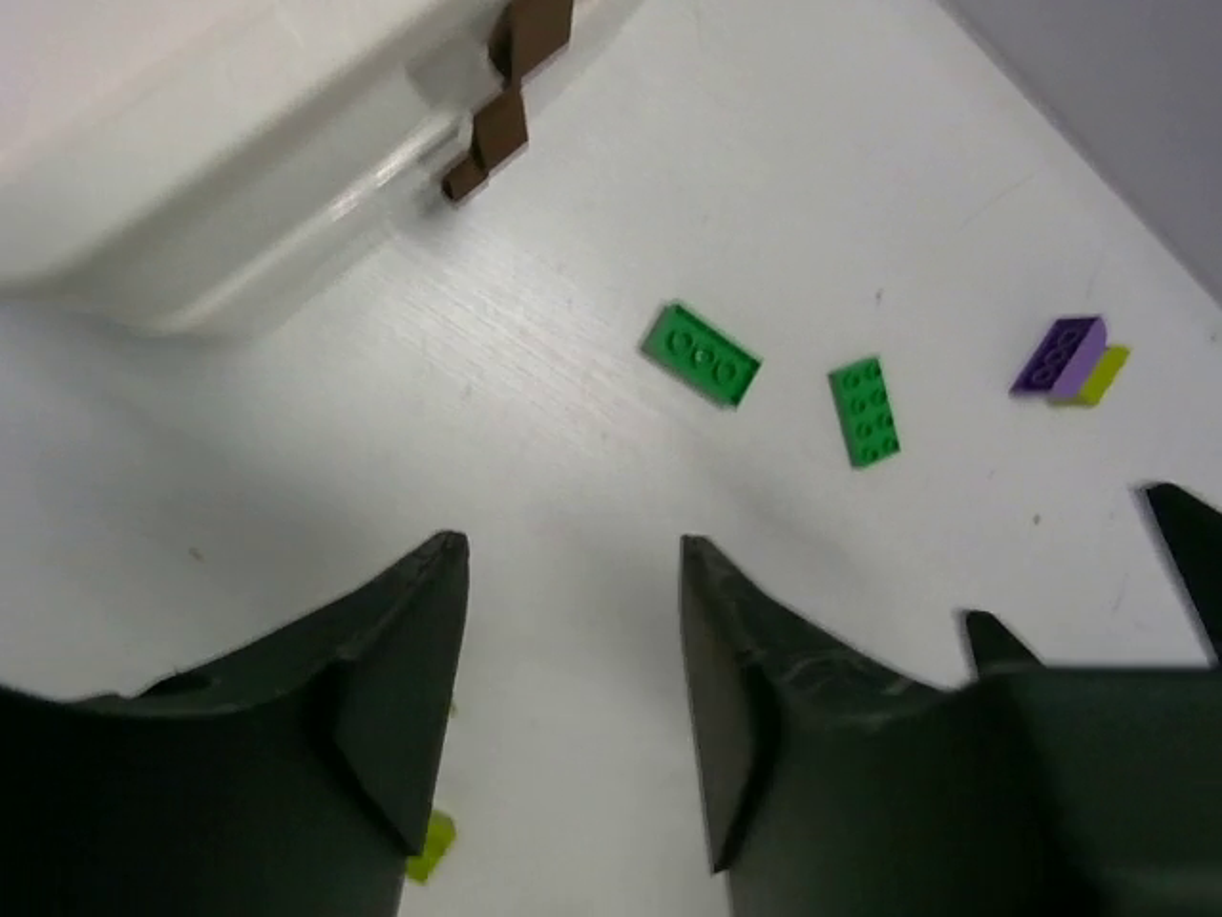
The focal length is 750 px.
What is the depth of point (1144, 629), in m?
0.571
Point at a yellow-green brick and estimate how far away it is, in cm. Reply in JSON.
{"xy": [1114, 358], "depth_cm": 48.7}
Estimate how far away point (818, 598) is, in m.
0.476
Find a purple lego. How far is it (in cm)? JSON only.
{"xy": [1058, 371], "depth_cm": 48.5}
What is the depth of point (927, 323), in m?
0.477
